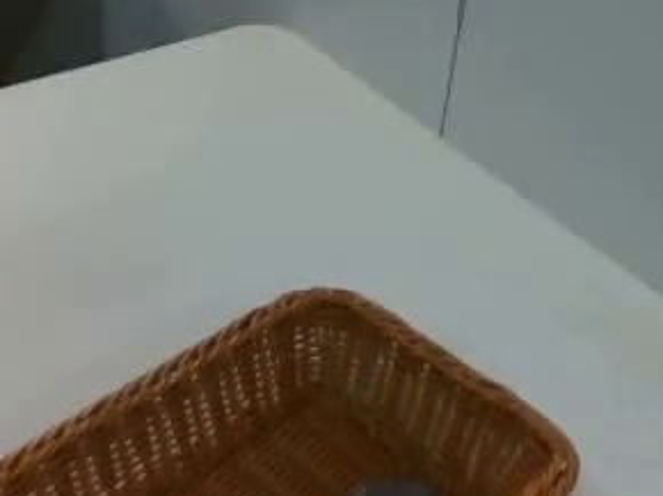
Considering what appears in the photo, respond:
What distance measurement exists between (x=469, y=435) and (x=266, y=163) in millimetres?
332

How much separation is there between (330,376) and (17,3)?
83.7 centimetres

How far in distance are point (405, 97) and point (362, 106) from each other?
35 millimetres

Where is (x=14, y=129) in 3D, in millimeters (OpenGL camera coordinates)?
(-227, 86, -1011)

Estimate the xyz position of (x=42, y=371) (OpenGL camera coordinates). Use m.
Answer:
(-0.165, -0.071, -0.810)

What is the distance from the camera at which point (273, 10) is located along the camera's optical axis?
119.4 centimetres

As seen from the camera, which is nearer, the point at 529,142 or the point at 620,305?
the point at 620,305

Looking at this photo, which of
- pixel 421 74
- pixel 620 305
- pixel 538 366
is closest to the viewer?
pixel 538 366

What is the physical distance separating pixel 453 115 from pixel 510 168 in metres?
0.07

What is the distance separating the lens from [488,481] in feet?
2.44

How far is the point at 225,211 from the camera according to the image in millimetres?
959

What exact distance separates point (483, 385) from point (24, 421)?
25.3 centimetres

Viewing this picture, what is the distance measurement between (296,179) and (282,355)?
239 millimetres

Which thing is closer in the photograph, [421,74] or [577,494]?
[577,494]

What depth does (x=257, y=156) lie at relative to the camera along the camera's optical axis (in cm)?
101.8

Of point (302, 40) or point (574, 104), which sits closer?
point (574, 104)

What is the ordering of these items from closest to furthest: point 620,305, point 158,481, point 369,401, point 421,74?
point 158,481
point 369,401
point 620,305
point 421,74

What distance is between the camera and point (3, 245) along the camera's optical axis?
2.956 ft

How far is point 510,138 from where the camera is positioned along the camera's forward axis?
1011 millimetres

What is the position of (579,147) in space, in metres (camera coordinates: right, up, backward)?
(0.172, 0.070, -0.959)

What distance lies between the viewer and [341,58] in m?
1.14

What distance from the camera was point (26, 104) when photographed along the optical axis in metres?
1.04

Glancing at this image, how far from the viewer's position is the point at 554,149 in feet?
3.22
